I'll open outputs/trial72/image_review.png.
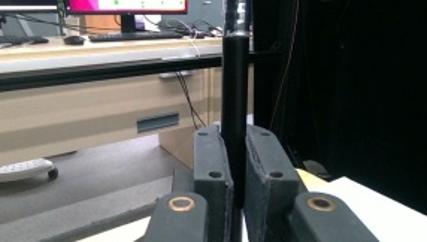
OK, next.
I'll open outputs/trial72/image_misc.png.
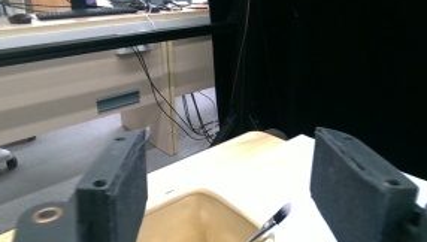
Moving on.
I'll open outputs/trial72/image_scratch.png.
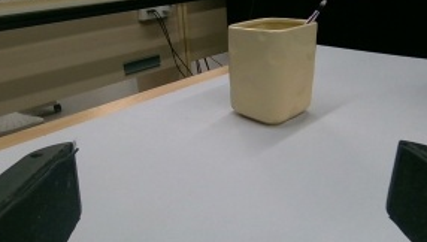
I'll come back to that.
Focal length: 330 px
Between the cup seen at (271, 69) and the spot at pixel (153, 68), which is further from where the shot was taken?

Of the spot at pixel (153, 68) and the cup seen at (271, 69), the more distant from the viewpoint is the spot at pixel (153, 68).

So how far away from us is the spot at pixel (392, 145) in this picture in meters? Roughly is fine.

The camera's distance to the spot at pixel (392, 145) comes out to 0.3 meters.

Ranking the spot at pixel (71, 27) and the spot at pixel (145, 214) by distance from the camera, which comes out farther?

Between the spot at pixel (71, 27) and the spot at pixel (145, 214), the more distant from the lens is the spot at pixel (71, 27).

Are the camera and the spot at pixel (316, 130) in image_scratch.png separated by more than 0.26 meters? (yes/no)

Yes.

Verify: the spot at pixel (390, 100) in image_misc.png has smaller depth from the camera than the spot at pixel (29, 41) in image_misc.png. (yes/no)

No.

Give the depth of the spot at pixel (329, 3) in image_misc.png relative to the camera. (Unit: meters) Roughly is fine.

Along the camera's viewing axis, the spot at pixel (329, 3) in image_misc.png is 1.3 meters out.

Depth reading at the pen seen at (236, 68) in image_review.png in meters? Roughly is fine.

The pen seen at (236, 68) in image_review.png sits 0.1 meters from the camera.

